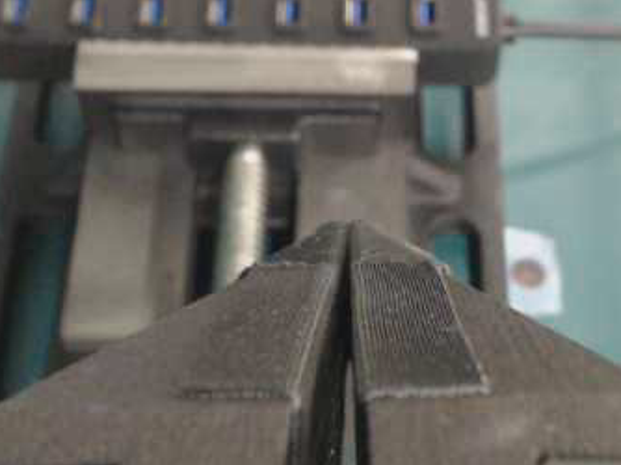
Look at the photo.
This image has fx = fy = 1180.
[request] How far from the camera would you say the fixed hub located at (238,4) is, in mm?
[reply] roughly 333 mm
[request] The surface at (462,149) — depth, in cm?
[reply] roughly 37.4 cm
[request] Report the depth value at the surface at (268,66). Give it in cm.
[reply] roughly 32.5 cm
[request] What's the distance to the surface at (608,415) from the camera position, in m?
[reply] roughly 0.060 m
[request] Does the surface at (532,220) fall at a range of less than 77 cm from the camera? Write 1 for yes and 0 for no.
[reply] 1
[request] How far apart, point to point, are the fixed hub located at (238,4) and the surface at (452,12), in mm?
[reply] roughly 60 mm
